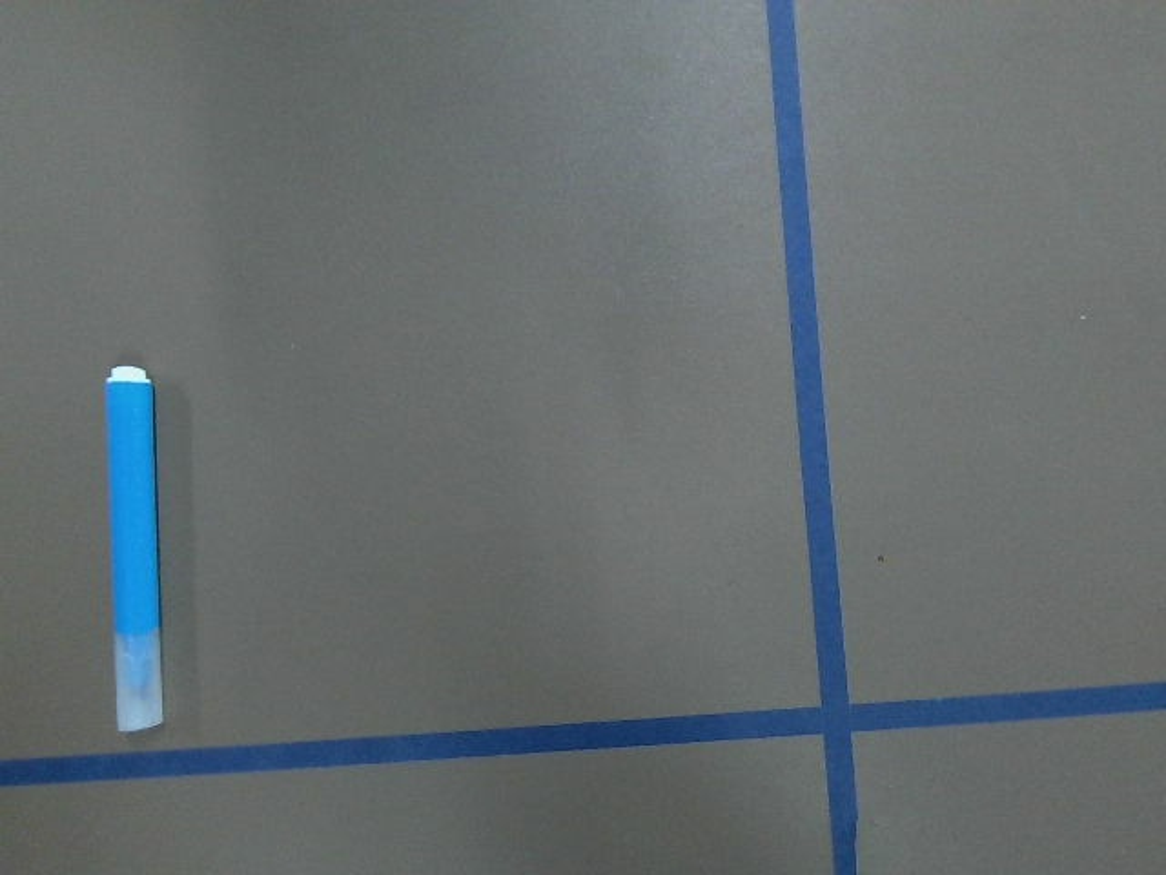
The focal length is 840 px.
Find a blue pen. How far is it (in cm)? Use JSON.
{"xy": [128, 387], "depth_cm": 30.9}
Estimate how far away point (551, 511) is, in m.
0.32
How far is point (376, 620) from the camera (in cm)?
31.6
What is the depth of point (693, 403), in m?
0.31
